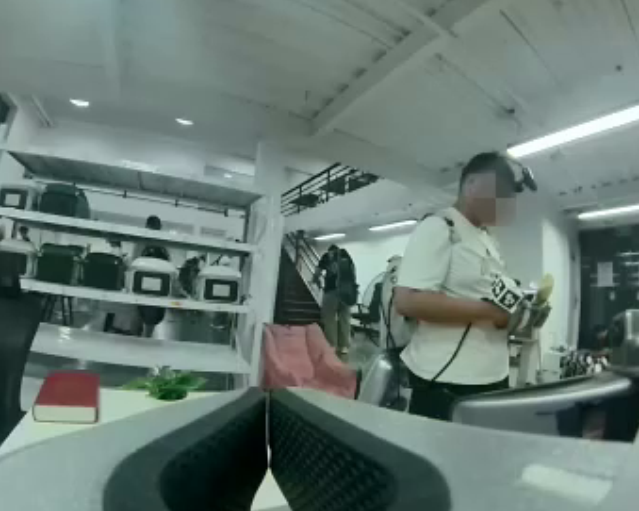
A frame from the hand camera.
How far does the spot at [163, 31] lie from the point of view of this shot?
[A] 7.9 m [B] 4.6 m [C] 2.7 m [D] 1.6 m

D

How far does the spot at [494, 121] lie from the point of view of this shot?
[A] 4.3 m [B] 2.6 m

B

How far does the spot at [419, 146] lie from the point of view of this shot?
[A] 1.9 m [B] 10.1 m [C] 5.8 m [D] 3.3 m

D

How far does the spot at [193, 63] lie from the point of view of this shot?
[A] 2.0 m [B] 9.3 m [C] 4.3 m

A

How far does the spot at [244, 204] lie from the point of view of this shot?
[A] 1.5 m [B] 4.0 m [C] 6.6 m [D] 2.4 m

D

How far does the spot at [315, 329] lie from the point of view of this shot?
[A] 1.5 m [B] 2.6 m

B

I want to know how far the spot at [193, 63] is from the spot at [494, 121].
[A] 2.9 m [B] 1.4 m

A

